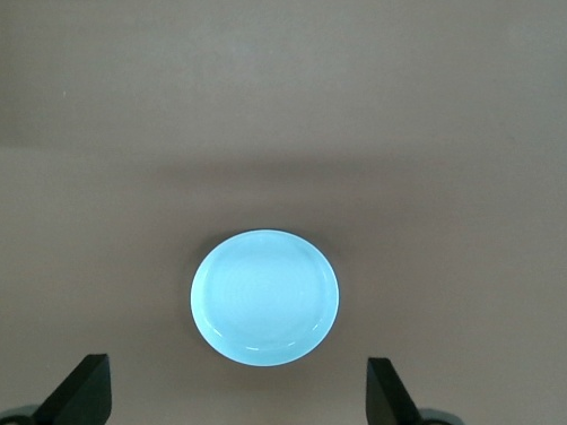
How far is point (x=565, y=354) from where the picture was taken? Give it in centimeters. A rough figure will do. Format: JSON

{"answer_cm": 61}

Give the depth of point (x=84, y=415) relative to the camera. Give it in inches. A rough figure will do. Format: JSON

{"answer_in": 5}

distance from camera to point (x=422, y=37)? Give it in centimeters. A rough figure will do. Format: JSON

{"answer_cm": 50}

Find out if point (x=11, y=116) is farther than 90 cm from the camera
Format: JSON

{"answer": false}

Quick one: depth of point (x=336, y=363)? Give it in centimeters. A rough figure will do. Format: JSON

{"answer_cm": 59}

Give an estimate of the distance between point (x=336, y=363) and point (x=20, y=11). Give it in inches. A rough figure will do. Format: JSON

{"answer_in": 22}

